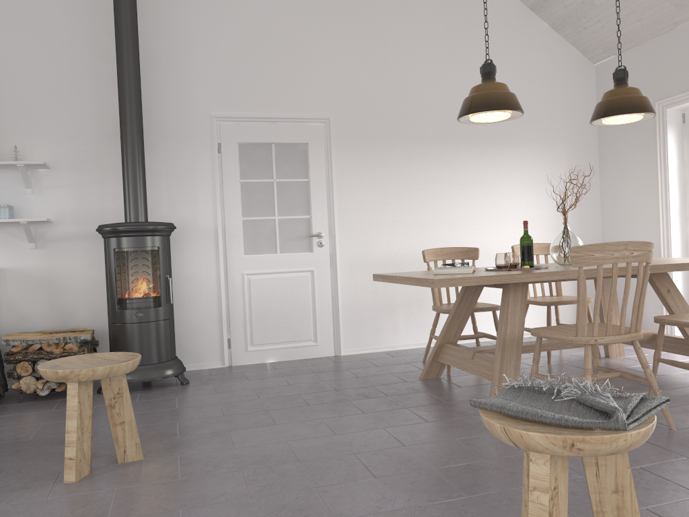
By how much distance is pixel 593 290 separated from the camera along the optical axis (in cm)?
593

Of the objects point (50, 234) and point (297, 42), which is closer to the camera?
point (50, 234)

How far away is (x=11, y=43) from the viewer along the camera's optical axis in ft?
14.7

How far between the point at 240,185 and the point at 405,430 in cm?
274

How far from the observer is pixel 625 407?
5.01 feet

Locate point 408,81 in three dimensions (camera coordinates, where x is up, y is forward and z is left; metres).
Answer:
(1.60, 5.38, -0.58)

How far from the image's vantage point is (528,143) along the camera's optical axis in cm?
572

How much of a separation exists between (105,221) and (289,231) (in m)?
1.46

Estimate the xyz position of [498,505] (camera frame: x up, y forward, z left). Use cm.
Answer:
(-87, 210, -54)

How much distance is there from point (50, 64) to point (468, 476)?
422cm

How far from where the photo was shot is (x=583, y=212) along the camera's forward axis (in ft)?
19.3

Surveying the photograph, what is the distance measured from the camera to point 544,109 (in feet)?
18.9

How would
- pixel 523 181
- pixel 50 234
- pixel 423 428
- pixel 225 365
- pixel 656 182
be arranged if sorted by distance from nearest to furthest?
pixel 423 428 → pixel 50 234 → pixel 225 365 → pixel 656 182 → pixel 523 181

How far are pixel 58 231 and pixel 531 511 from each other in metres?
4.18

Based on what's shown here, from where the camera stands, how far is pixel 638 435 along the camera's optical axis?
4.50 ft

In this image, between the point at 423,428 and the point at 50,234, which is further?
the point at 50,234

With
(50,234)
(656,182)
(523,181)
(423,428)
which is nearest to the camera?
(423,428)

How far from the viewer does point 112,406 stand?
8.87ft

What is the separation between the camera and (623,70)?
3.99m

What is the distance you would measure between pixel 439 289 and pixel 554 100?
2.47 metres

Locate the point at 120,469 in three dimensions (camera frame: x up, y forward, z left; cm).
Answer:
(-93, 264, 99)

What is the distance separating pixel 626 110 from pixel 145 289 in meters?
3.43
